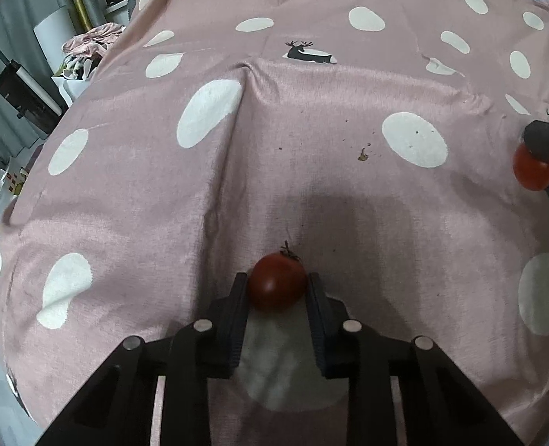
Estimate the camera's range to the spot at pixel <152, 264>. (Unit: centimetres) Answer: 12.4
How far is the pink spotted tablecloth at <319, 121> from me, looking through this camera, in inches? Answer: 7.3
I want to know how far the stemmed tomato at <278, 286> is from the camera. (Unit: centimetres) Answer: 10.7
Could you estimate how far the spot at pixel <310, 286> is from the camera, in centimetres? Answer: 10.9
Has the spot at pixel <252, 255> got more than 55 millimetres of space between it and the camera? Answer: Yes.
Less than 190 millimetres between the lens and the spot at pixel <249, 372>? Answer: Yes.
